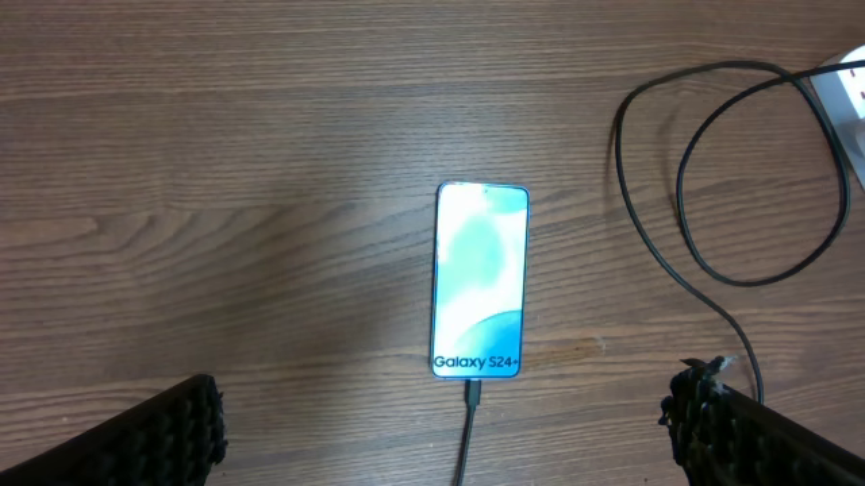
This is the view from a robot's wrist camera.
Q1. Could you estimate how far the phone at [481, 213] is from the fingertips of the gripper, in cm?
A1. around 26.7cm

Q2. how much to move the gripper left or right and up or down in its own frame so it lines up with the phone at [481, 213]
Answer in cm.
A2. right 3.9cm / down 6.2cm

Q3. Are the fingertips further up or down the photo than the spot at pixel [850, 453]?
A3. up

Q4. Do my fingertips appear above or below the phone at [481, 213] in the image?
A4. below

